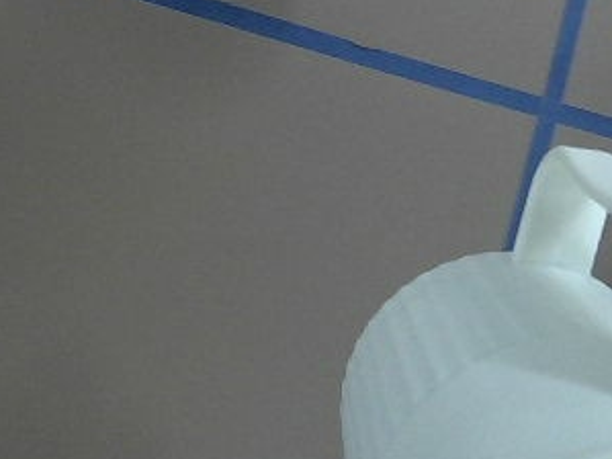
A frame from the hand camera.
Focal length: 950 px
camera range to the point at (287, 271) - 0.45m
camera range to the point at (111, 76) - 0.44m
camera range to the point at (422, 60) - 0.45m
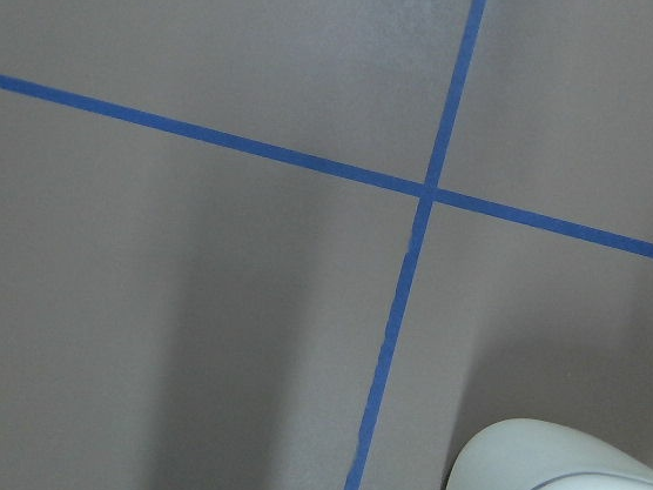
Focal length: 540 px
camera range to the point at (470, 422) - 0.38m
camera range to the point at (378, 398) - 0.39m
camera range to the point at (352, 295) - 0.39m
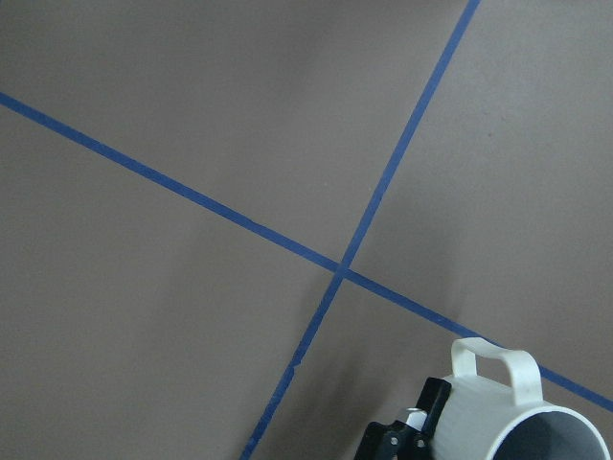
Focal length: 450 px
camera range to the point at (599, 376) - 0.45m
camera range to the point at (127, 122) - 0.41m
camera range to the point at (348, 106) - 0.43m
